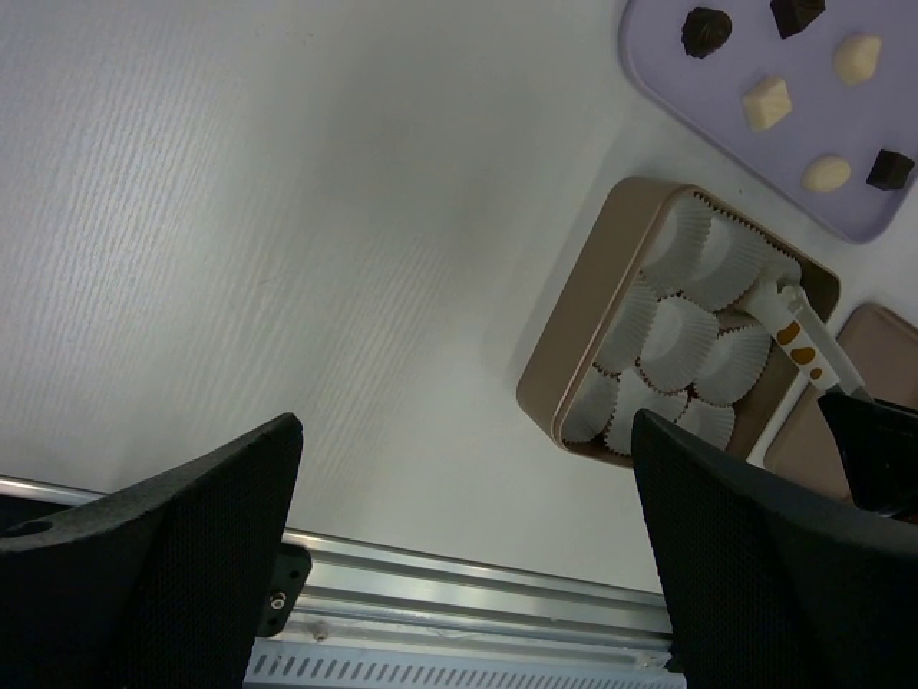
<question>After spinning the image a full circle, would the tan box @ (639, 204) lie right or left of centre?</question>
<answer>right</answer>
<question>Where would the tray @ (842, 121) land, bottom or top, once the image is given a quarter-turn counterclockwise?</question>
<answer>top</answer>
<question>If one arm comes in from the left edge of the photo and another from the right, which arm is nearer to the tan box @ (639, 204), right or left?</question>
<answer>right</answer>
